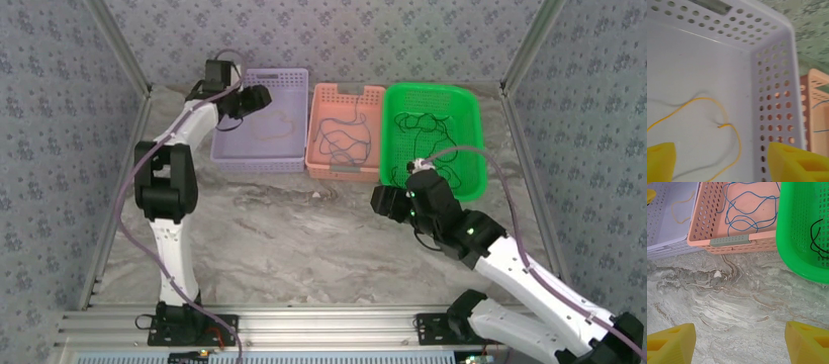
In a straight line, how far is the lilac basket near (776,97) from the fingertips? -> 15 cm
